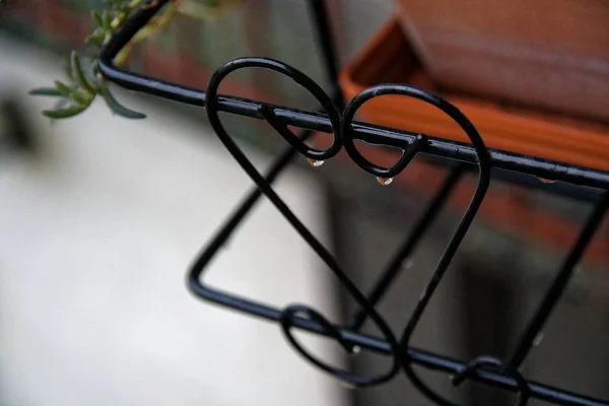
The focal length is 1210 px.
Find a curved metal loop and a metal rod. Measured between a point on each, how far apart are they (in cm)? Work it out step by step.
Curved metal loop: pixel (288, 213), depth ≈ 46.5 cm
Metal rod: pixel (409, 244), depth ≈ 56.6 cm
Gap across the image ≈ 5.7 cm
Depth gap = 56.6 - 46.5 = 10.1 cm
Straight-line distance = sqrt(gap across the image^2 + depth gap^2) = sqrt(5.7^2 + 10.1^2) = 11.6 cm
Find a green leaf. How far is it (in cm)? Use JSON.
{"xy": [119, 106], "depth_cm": 48.0}
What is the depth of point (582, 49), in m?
0.48
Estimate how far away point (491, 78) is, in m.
0.52
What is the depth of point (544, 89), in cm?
50.9
